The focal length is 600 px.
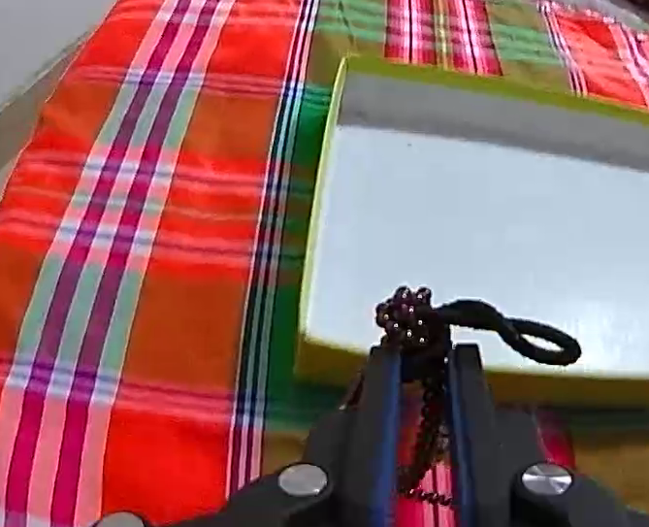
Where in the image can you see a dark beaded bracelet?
(413, 319)

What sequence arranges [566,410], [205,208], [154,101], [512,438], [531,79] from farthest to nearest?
[531,79] > [154,101] > [205,208] > [566,410] > [512,438]

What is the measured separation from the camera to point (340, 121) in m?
0.28

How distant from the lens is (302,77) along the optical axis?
11.75 inches

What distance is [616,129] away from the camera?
0.28 m

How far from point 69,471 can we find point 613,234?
0.25 meters

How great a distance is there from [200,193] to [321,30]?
13.1cm

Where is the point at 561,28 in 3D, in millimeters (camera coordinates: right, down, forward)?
(157, -158, 357)

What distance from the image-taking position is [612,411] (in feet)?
0.67

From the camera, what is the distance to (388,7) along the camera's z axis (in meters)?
0.34

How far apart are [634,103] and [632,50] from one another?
72mm

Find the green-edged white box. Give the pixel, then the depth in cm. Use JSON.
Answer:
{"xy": [564, 251], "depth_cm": 24.9}

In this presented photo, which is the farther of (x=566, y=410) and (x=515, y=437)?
(x=566, y=410)

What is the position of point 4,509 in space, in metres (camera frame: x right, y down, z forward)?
(-0.109, 0.082, 0.166)

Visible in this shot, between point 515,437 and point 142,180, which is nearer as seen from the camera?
point 515,437

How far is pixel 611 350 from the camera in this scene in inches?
8.71

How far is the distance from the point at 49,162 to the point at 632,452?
0.27m

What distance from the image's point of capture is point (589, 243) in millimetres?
253

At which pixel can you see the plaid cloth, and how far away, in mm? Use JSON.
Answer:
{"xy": [90, 319], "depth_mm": 211}

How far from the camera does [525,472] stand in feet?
0.25
